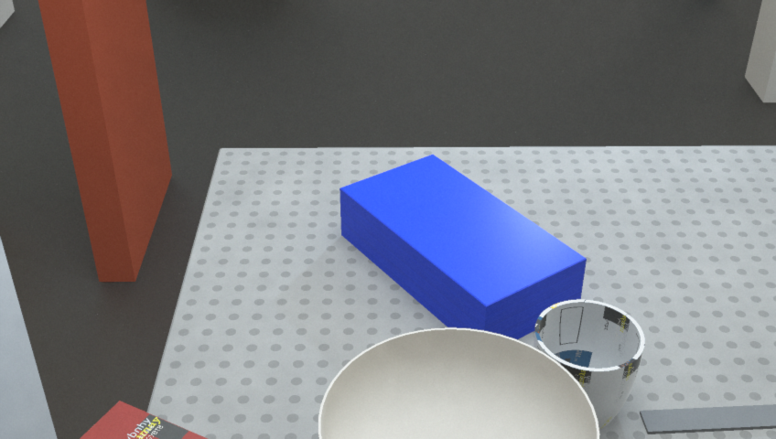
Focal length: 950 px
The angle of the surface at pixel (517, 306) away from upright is 0°.
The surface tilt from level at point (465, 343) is 85°.
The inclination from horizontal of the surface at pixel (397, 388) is 62°.
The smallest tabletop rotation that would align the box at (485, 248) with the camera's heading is 35°.
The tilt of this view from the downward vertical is 56°.
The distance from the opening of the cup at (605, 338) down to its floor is 0.07 m.
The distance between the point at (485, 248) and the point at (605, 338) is 0.13 m.
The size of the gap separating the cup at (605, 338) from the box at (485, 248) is 0.04 m.
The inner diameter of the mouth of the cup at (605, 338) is 0.07 m.
